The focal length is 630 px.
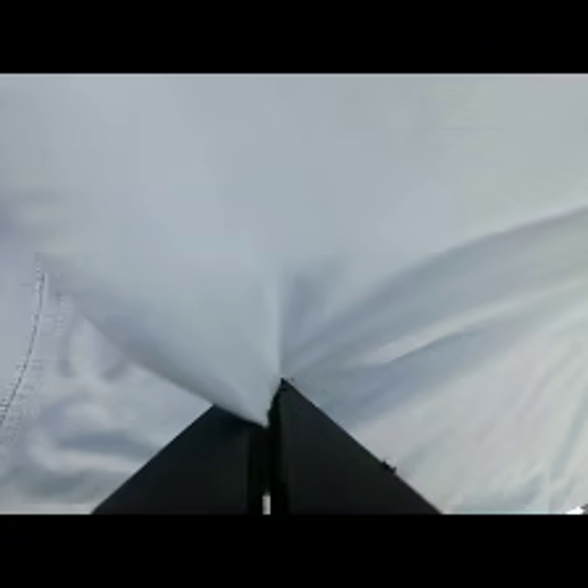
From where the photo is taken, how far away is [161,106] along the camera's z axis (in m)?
0.18

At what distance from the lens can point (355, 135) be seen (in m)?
0.21

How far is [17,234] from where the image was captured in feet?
0.58

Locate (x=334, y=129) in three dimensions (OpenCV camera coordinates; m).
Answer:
(0.020, -0.057, 0.207)

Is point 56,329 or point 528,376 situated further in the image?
point 528,376

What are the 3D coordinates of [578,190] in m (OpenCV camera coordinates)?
(0.135, -0.050, 0.279)

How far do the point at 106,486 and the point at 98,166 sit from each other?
0.12 m

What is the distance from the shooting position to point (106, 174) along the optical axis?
18.0 centimetres

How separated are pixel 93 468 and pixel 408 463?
169 millimetres

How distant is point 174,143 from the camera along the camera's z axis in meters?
0.18

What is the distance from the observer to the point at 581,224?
292 millimetres

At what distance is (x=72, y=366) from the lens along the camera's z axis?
0.21 meters

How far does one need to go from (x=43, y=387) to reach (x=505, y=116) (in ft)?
0.63

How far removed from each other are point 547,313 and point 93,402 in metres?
0.23

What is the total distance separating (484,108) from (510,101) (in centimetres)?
1.2

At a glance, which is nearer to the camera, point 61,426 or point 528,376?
point 61,426

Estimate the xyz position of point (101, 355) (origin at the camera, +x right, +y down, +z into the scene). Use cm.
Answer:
(-5.7, 1.7, 20.9)

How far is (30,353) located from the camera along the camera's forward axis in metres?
0.20

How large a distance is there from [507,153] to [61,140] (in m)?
0.17

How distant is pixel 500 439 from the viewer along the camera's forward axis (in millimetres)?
358
